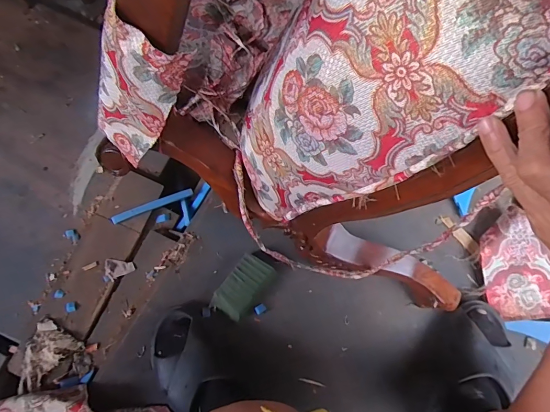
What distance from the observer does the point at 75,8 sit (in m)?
0.82

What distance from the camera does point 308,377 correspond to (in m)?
0.63

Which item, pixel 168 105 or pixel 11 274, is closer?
pixel 168 105

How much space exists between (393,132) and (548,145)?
103 millimetres

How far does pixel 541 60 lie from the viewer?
0.23 m

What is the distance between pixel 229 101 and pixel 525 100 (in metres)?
0.60

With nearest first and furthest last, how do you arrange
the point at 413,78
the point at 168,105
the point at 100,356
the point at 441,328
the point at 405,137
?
the point at 413,78
the point at 405,137
the point at 168,105
the point at 100,356
the point at 441,328

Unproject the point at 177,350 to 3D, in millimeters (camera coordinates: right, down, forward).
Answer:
(-151, 224, 560)

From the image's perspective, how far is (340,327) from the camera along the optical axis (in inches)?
25.64

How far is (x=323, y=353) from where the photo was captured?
0.64m

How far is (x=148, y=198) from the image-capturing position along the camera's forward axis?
67.8 cm

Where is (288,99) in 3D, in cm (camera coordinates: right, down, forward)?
(1.2, -9.9, 34.3)

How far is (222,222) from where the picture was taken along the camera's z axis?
2.201 ft

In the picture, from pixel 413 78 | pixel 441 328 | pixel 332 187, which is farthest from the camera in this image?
pixel 441 328

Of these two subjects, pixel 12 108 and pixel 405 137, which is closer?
pixel 405 137

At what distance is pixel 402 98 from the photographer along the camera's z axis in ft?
0.92

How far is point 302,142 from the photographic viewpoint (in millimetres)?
368

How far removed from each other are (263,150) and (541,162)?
26.6 centimetres

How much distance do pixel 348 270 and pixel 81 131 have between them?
0.59 metres

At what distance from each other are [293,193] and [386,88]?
0.664 ft

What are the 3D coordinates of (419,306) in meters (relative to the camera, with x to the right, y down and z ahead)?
(0.255, 0.178, 0.675)

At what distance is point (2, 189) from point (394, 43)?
0.71m
